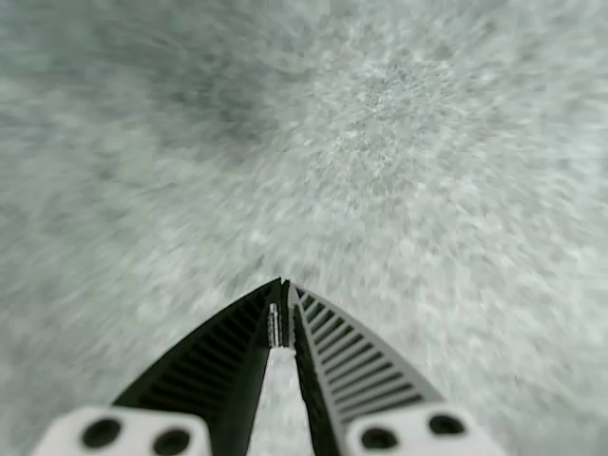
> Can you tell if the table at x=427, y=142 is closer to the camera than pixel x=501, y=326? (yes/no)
yes
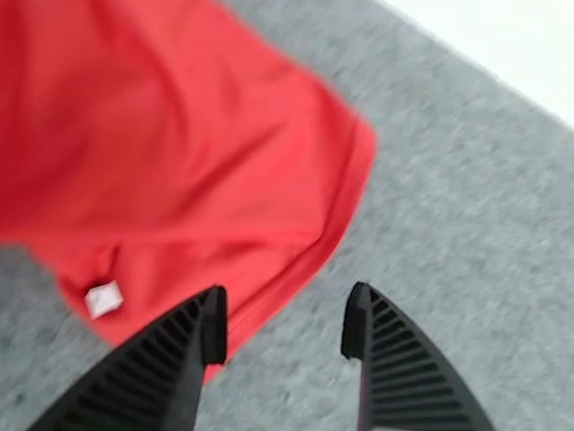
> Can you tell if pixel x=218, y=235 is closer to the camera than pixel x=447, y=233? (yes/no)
yes
